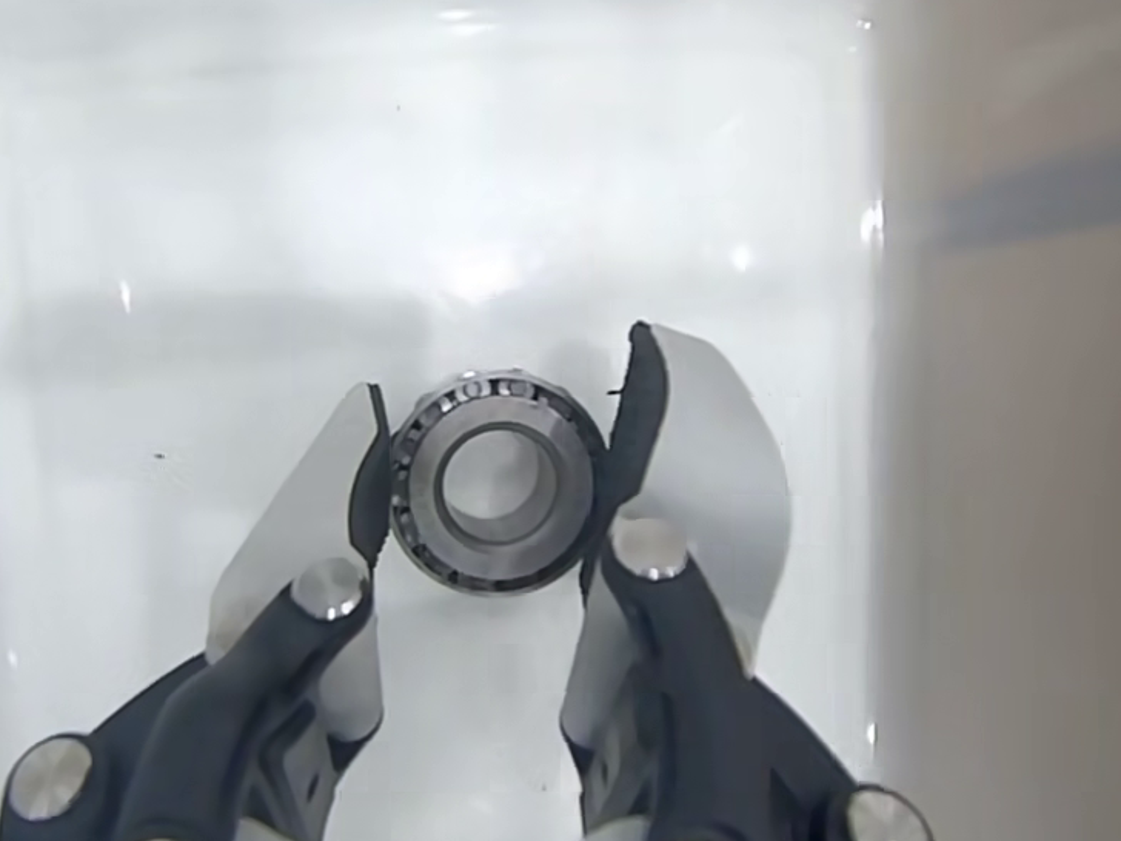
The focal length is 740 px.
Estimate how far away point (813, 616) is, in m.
0.144
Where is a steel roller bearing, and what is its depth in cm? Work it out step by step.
Pixel: (499, 453)
Opposite edges: (497, 373), (497, 593)
Span in the image = 593 - 373 = 220 px
Physical span ≈ 3.6 cm
Distance from the camera = focal length · physical span / span in the image = 740 · 3.6 / 220 = 12.1 cm
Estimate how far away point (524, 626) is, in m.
0.140
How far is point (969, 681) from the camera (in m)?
0.129
